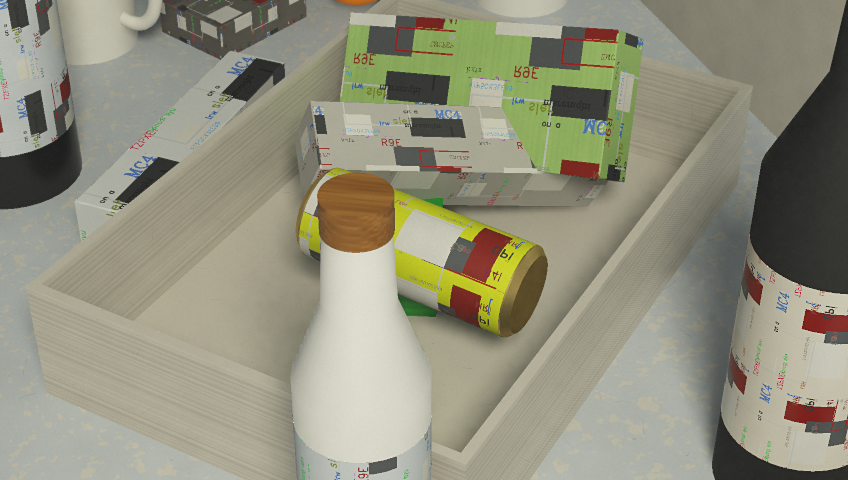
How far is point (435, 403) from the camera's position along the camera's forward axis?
82.7 centimetres

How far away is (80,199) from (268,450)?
0.242 m

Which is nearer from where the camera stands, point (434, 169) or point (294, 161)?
point (434, 169)

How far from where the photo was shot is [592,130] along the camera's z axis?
2.938 feet

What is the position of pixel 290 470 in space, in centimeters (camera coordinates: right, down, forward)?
(-6.7, 11.5, 76.1)

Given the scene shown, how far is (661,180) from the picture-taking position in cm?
99.8

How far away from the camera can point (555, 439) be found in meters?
0.806

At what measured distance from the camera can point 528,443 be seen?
76.5cm

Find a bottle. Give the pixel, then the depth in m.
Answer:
[360,349], 0.612 m

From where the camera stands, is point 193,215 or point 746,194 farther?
point 746,194

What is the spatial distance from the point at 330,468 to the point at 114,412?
0.214 meters

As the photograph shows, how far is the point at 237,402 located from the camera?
2.471 feet

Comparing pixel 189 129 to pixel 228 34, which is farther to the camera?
pixel 228 34

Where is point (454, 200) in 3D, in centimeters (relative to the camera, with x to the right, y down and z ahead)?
(1.9, -2.4, 92.8)

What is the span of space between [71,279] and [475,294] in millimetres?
217

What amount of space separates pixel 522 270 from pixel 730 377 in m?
0.122

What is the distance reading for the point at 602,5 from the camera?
3.920 ft

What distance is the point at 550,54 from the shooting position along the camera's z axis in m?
0.912
